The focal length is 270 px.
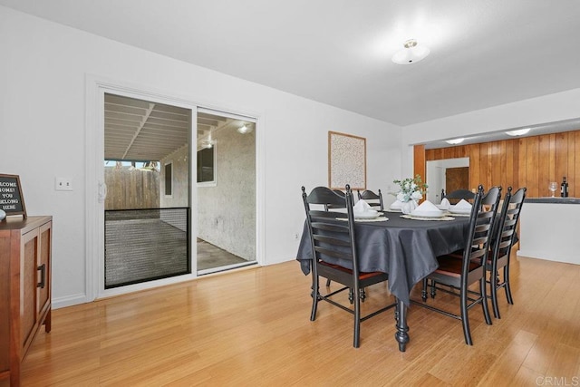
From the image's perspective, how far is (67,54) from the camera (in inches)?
88.7

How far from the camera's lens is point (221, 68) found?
3021mm

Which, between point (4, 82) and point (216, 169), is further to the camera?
point (216, 169)

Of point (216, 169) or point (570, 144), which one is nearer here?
point (216, 169)

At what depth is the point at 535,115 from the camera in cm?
390

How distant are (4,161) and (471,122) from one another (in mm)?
5927

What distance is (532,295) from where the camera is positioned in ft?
8.01

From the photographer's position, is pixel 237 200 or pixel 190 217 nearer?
pixel 190 217

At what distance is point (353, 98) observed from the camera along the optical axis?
401 centimetres

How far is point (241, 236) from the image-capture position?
4.01 meters

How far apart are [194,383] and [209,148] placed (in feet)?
11.6

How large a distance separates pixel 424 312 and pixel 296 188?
2.24 metres

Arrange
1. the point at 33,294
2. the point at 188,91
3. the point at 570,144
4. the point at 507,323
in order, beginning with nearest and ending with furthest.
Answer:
the point at 33,294 < the point at 507,323 < the point at 188,91 < the point at 570,144

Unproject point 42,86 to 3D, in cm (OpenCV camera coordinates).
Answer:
(-199, -86, 215)

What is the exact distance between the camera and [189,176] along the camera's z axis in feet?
9.70

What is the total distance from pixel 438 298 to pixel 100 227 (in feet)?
10.2

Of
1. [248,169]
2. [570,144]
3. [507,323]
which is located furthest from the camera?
[570,144]

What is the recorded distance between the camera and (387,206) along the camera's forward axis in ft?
17.5

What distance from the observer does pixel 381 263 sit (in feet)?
5.35

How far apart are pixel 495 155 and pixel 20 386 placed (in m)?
8.45

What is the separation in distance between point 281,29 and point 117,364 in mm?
2675

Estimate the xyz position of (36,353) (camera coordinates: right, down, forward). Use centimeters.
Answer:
(-150, 95, 158)

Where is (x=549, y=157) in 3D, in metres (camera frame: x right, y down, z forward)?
(5.66, -0.79, 5.82)
